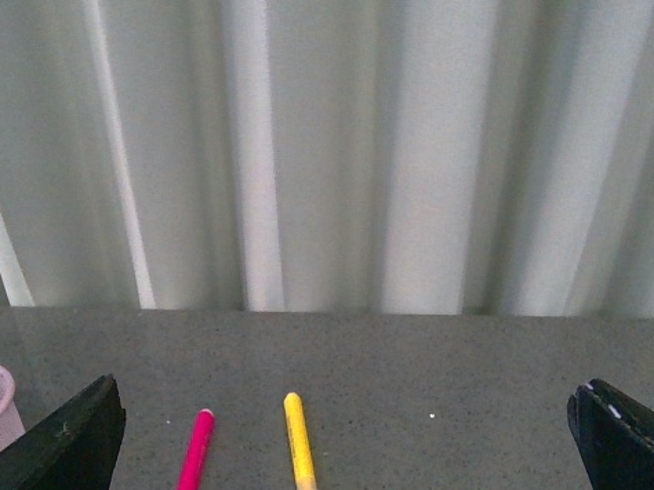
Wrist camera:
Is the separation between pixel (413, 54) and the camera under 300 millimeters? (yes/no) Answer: no
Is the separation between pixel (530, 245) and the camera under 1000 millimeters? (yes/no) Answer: yes
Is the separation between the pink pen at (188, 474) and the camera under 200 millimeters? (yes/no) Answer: no
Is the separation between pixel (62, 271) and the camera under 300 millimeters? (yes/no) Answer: no
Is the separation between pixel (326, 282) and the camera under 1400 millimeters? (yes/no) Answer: yes
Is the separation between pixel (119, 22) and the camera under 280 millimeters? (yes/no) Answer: no
